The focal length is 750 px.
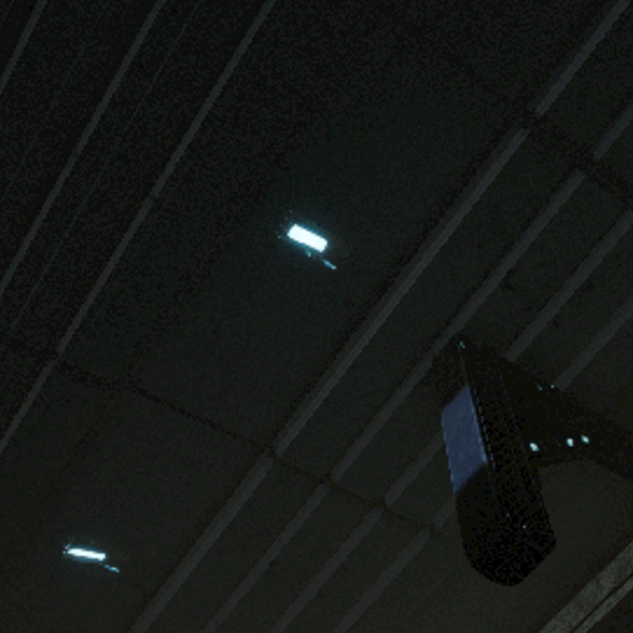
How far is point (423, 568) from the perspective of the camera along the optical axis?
1215 cm

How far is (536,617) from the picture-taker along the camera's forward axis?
13.0 meters

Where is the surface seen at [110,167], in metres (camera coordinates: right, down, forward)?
(-2.27, -1.74, 9.09)

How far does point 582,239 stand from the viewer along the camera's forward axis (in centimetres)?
920

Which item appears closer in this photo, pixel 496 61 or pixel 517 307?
pixel 496 61

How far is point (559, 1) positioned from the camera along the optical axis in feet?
26.3

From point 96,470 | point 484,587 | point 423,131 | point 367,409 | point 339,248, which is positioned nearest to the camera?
point 423,131

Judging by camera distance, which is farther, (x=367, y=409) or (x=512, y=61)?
(x=367, y=409)

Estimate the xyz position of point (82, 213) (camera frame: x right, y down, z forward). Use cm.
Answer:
(-264, -124, 940)

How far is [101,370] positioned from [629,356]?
715cm

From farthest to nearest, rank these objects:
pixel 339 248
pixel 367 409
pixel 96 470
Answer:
pixel 96 470 → pixel 367 409 → pixel 339 248

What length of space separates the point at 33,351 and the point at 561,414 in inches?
273

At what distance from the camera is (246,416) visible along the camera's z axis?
11038 millimetres

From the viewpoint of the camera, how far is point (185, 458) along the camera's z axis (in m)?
11.4

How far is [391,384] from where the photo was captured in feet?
34.2

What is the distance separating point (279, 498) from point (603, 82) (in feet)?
24.3

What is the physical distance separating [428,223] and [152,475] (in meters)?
5.53

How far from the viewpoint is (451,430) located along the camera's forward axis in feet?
28.4

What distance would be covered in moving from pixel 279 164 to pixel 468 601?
8.24m

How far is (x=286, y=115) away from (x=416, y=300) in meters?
2.87

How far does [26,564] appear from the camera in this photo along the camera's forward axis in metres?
12.5

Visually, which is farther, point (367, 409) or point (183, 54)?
point (367, 409)

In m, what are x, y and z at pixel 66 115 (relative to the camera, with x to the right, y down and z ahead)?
(-2.67, -2.25, 8.82)
